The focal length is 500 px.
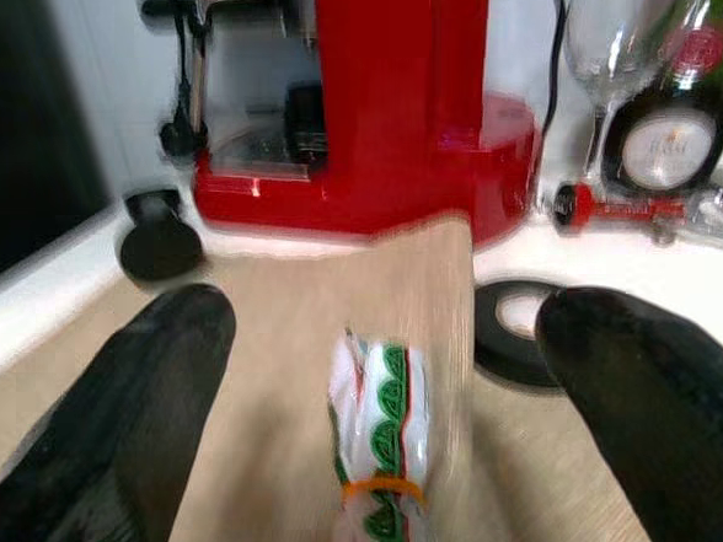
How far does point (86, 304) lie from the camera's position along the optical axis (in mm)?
300

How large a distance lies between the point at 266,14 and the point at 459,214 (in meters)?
0.210

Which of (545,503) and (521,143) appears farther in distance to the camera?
(521,143)

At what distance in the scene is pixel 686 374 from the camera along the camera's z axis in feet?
0.217

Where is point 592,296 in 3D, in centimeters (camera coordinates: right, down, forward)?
(4.1, 0.5, 8.9)

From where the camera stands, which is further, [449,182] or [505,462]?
[449,182]

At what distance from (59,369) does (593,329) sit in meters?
0.252

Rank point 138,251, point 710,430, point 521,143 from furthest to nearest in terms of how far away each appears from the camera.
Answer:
point 521,143
point 138,251
point 710,430

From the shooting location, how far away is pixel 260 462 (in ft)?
0.597

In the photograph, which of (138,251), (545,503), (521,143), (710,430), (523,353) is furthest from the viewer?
(521,143)

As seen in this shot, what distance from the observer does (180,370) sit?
0.246 feet

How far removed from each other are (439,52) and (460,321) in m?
0.174

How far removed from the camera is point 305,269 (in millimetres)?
332

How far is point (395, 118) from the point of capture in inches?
12.55

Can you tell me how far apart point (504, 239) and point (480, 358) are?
0.537 ft

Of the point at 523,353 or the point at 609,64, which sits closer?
the point at 523,353

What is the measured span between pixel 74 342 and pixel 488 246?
0.273 meters

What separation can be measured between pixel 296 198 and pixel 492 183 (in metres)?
0.139

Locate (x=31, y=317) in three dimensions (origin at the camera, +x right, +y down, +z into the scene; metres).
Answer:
(-0.198, 0.028, 0.289)

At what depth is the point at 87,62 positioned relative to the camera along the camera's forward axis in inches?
22.69

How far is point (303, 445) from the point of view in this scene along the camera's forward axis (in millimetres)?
187

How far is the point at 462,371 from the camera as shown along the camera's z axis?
0.709 feet

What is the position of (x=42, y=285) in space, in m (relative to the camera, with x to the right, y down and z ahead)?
(-0.215, 0.010, 0.325)
